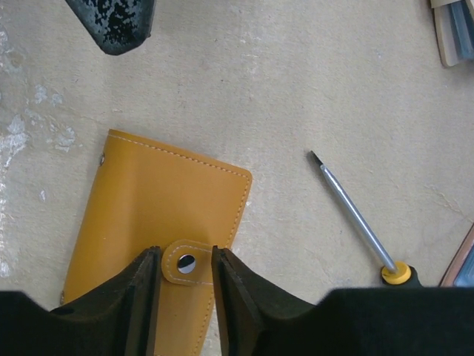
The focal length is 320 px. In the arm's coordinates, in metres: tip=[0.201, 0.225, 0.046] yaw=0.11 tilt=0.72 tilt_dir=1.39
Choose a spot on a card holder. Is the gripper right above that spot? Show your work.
Card holder: pixel (153, 201)
Spot straight below the gripper: (183, 234)
Offset right in the picture ≈ -0.014 m
Offset up in the picture ≈ 0.017 m
Picture right, in the arm's axes = (cos(yaw), sin(yaw)) = (cos(0.11), sin(0.11)) = (0.994, 0.110)
Picture up, in the arm's axes = (-sin(yaw), cos(yaw)) = (-0.110, 0.994)
Move = offset right × picture right + offset up × picture up = -0.014 × (0.994, 0.110) + 0.017 × (-0.110, 0.994) = (-0.016, 0.015) m
Goal = tip + move = (0.201, 0.225) + (-0.016, 0.015) = (0.185, 0.240) m
Length of the move = √((-0.016)² + 0.015²) = 0.022 m
Lined up (within 0.02 m)? 0.022 ≥ 0.02, so no
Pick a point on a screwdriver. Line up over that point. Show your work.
Screwdriver: pixel (397, 274)
Spot straight below the gripper: (183, 234)
Offset right in the picture ≈ 0.146 m
Offset up in the picture ≈ -0.041 m
Picture right, in the arm's axes = (cos(yaw), sin(yaw)) = (cos(0.11), sin(0.11)) = (0.994, 0.110)
Picture up, in the arm's axes = (-sin(yaw), cos(yaw)) = (-0.110, 0.994)
Move = offset right × picture right + offset up × picture up = 0.146 × (0.994, 0.110) + (-0.041) × (-0.110, 0.994) = (0.150, -0.025) m
Goal = tip + move = (0.201, 0.225) + (0.150, -0.025) = (0.351, 0.200) m
Length of the move = √(0.150² + (-0.025)²) = 0.152 m
Lined up before moving (within 0.02 m)? 0.152 ≥ 0.02, so no
